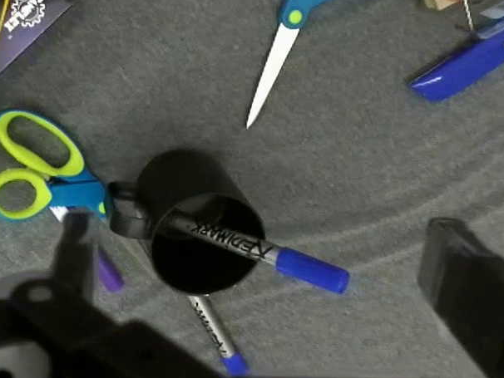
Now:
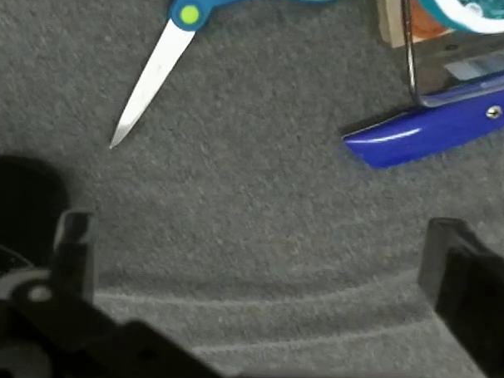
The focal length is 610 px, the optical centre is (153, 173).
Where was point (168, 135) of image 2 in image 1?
[285, 109]
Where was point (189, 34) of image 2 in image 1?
[295, 31]
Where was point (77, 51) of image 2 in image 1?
[216, 61]
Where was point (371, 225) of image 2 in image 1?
[437, 147]
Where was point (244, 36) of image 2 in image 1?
[331, 25]
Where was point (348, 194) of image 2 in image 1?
[418, 127]
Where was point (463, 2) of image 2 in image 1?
out of view
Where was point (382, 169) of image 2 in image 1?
[438, 103]
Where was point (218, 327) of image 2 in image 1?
[338, 256]
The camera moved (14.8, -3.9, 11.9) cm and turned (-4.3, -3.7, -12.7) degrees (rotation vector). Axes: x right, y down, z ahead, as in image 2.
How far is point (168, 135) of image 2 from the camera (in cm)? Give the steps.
Same point in image 1: (285, 109)
Lens distortion: small
Corrected for the turn = (285, 109) rotated by (4.3, 3.7, 12.7) degrees = (344, 97)
Shift in x = 344 − 168 = 176 px
Pixels from centre = 344 − 153 = 191 px
Depth = (focal length × move right − pixels from centre × move ahead) / shift = (610 × 14.8 − 191 × 11.9) / 176 = (9028 − 2272.9) / 176 = 6755.1 / 176 = 38.4 cm
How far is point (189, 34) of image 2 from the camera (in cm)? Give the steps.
Same point in image 1: (295, 31)
Lens distortion: small
Corrected for the turn = (295, 31) rotated by (4.3, 3.7, 12.7) degrees = (374, 20)
Shift in x = 374 − 189 = 185 px
Pixels from centre = 374 − 153 = 221 px
Depth = (focal length × move right − pixels from centre × move ahead) / shift = (610 × 14.8 − 221 × 11.9) / 185 = (9028 − 2629.9) / 185 = 6398.1 / 185 = 34.6 cm
